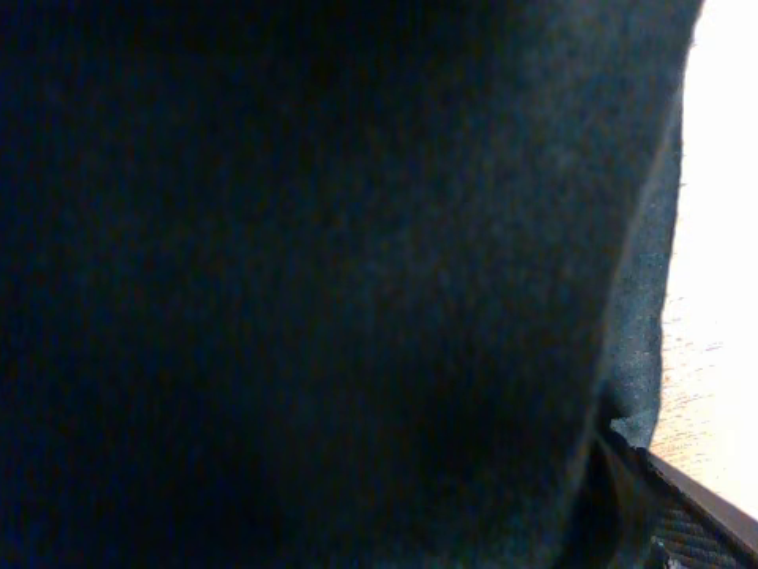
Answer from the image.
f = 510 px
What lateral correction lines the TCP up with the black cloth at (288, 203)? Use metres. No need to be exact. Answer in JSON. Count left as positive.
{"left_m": 0.02}

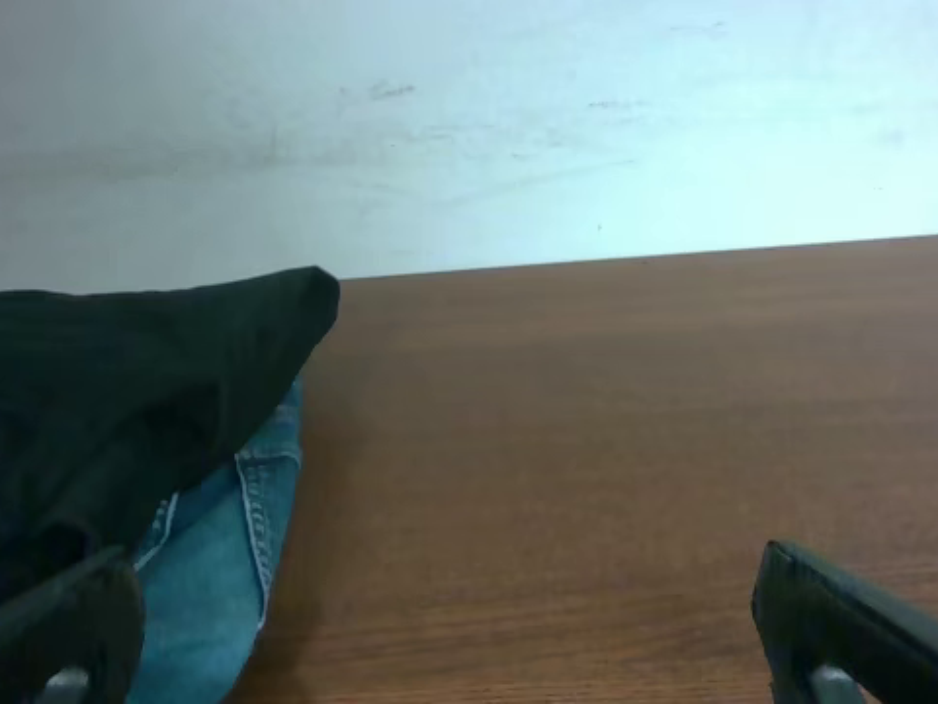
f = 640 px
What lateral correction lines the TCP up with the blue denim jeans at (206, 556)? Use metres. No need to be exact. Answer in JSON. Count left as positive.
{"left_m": 0.11}

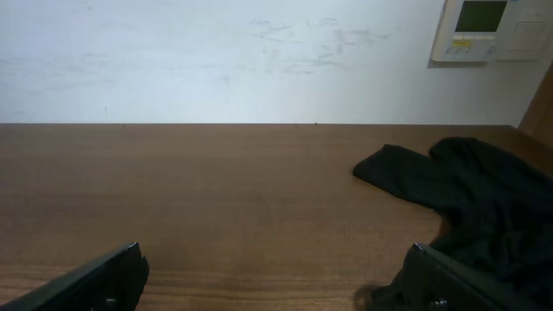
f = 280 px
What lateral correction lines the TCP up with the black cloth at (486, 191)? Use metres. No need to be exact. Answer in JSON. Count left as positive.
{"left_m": -0.30}

